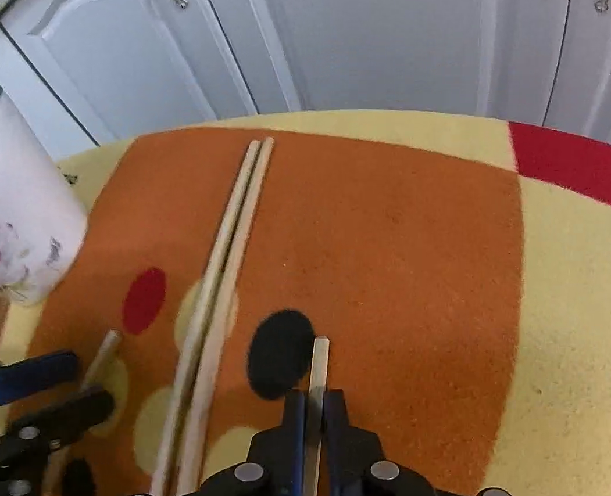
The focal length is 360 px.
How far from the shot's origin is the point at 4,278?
0.16 meters

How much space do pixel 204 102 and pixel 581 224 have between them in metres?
0.59

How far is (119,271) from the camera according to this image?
0.601 ft

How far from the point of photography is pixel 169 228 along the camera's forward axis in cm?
18.9

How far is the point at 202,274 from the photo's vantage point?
0.17m

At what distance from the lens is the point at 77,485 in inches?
4.77

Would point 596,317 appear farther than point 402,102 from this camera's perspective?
No

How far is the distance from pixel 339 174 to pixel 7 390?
19.8cm

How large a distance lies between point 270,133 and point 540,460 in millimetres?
213

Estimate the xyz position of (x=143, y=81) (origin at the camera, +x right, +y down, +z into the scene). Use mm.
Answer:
(-286, -313, 553)

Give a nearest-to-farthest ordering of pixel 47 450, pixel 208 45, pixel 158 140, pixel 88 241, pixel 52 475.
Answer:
pixel 47 450, pixel 52 475, pixel 88 241, pixel 158 140, pixel 208 45

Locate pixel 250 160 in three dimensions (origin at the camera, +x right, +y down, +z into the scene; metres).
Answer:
(-0.031, -0.050, 0.196)

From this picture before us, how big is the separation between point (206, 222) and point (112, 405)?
0.10 meters

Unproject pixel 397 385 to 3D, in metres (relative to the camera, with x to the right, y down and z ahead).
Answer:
(0.034, 0.049, 0.119)

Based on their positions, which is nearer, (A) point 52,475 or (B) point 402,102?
(A) point 52,475

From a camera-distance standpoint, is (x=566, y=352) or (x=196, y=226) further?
(x=196, y=226)

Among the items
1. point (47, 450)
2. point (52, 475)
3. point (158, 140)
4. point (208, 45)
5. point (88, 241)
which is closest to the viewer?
point (47, 450)

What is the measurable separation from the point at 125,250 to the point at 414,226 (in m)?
0.16

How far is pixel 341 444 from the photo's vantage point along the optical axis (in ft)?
0.28

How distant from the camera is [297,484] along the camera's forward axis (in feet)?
0.23

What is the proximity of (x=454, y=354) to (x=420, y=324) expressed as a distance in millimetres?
18

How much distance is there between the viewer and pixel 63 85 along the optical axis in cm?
57.4

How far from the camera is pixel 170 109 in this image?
2.004 ft
